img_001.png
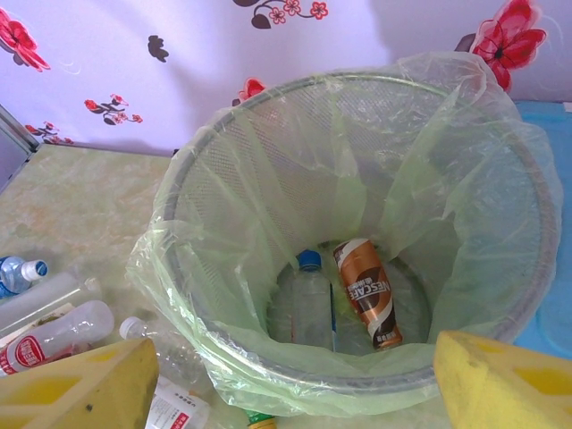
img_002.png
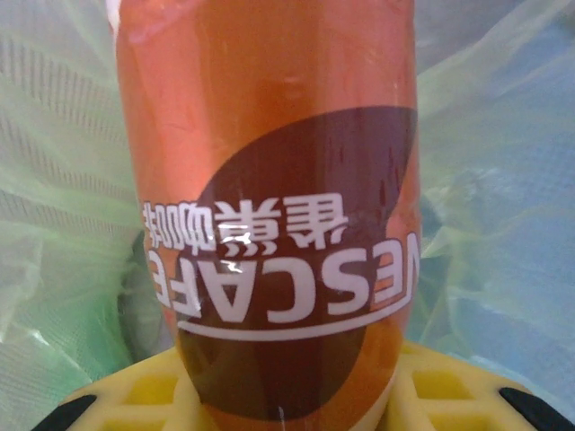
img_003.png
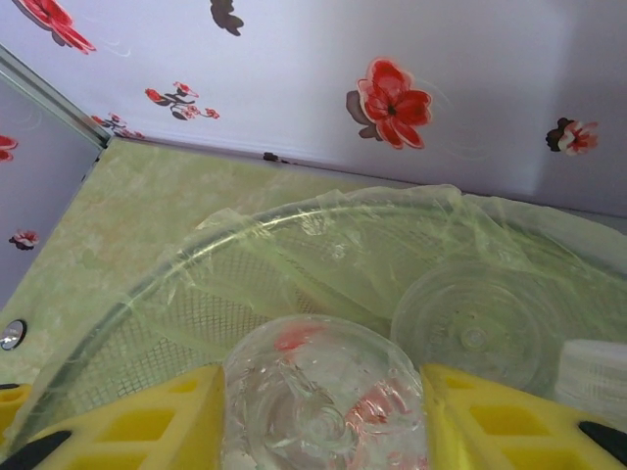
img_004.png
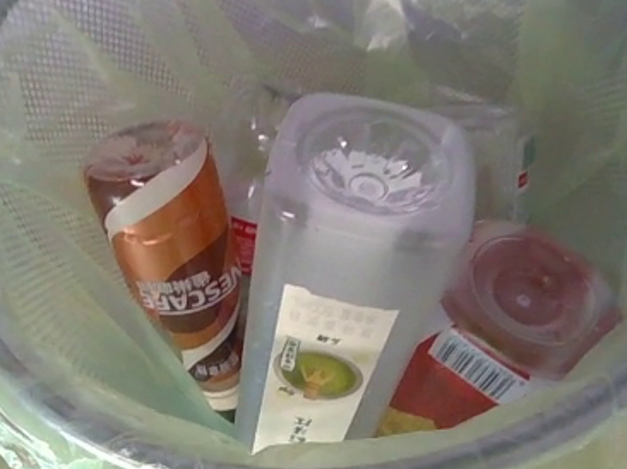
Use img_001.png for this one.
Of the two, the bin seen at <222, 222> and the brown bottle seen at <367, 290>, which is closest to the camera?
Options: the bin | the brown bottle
the bin
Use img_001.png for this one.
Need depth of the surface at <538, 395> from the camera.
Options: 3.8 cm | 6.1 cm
6.1 cm
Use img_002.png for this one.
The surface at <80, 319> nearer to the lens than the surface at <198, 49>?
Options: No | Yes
No
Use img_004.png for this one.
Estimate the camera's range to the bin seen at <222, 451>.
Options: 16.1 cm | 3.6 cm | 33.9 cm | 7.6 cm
16.1 cm
